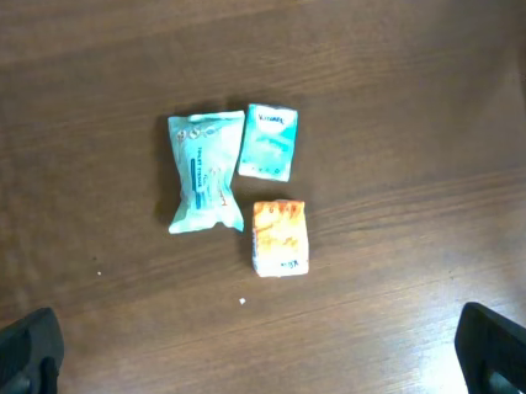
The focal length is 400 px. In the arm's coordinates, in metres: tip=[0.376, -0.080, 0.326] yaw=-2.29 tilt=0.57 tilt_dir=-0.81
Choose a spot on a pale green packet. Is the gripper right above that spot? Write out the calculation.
Pale green packet: at (205, 134)
Where the gripper would land: (244, 252)
Error right in the picture ~ -0.040 m
Error up in the picture ~ 0.117 m
Picture right, in the arm's axes = (cos(yaw), sin(yaw)) = (cos(-2.29), sin(-2.29)) = (-0.659, -0.752)
Picture up, in the arm's axes = (-sin(yaw), cos(yaw)) = (0.752, -0.659)
Move = error right * picture right + error up * picture up = -0.040 * (-0.659, -0.752) + 0.117 * (0.752, -0.659) = (0.114, -0.047) m
Target = tip + move = (0.376, -0.080) + (0.114, -0.047) = (0.490, -0.127) m
Distance to move = sqrt(0.114**2 + (-0.047)**2) = 0.123 m
Lined up (within 0.02 m)? 0.123 >= 0.02, so no
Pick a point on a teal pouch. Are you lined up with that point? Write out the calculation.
Teal pouch: at (270, 132)
Where the gripper would land: (244, 252)
Error right in the picture ~ 0.025 m
Error up in the picture ~ 0.124 m
Picture right, in the arm's axes = (cos(yaw), sin(yaw)) = (cos(-2.29), sin(-2.29)) = (-0.659, -0.752)
Picture up, in the arm's axes = (-sin(yaw), cos(yaw)) = (0.752, -0.659)
Move = error right * picture right + error up * picture up = 0.025 * (-0.659, -0.752) + 0.124 * (0.752, -0.659) = (0.077, -0.101) m
Target = tip + move = (0.376, -0.080) + (0.077, -0.101) = (0.453, -0.181) m
Distance to move = sqrt(0.077**2 + (-0.101)**2) = 0.127 m
Lined up (within 0.02 m)? 0.127 >= 0.02, so no
